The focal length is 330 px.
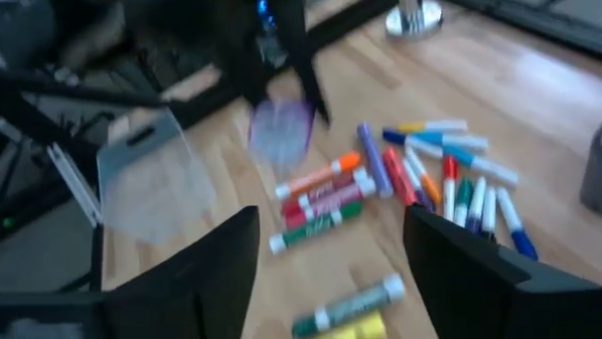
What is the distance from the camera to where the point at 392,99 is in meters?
0.497

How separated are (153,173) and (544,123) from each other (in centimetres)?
59.4

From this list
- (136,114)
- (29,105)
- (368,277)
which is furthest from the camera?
(136,114)

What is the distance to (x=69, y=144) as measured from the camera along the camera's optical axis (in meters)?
0.573

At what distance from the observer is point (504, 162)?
370 millimetres

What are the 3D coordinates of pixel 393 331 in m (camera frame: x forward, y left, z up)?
(0.307, -0.087, -0.152)

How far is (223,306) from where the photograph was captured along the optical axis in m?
0.071

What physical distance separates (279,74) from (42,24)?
534mm

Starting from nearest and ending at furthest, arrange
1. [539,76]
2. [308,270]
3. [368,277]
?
[368,277] < [308,270] < [539,76]

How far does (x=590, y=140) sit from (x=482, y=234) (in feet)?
0.548

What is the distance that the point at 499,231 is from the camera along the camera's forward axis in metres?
0.326

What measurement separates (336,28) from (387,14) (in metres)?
0.104

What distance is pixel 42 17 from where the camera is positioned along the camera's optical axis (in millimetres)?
125

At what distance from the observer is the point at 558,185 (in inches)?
13.14

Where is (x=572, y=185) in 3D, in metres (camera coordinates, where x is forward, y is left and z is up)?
(0.329, -0.277, -0.016)

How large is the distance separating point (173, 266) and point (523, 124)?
444 mm

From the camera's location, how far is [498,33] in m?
0.500

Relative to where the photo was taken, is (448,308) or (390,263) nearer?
(448,308)

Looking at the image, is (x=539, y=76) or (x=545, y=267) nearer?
(x=545, y=267)

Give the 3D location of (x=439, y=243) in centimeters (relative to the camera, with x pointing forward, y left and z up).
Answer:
(8.5, -3.6, -1.9)

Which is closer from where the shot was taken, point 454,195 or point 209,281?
point 209,281

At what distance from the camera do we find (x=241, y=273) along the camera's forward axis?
8.2 centimetres

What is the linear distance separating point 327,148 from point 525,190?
0.249 meters
